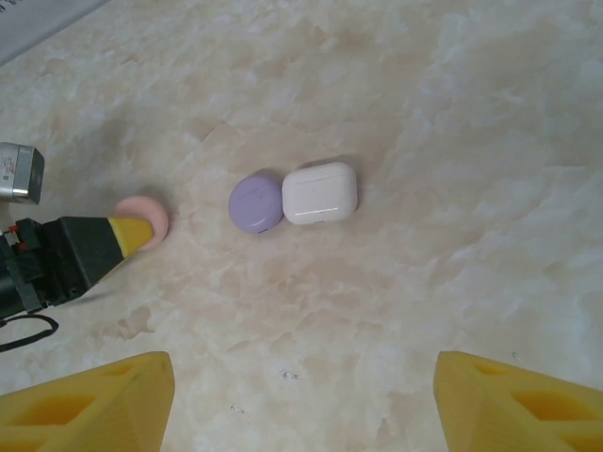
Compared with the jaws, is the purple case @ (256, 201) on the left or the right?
Confirmed: left.
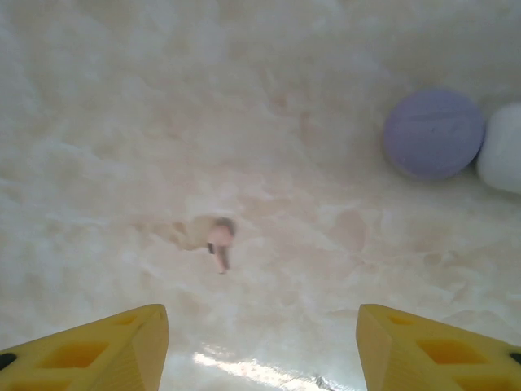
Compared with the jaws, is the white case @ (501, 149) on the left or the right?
Confirmed: right.
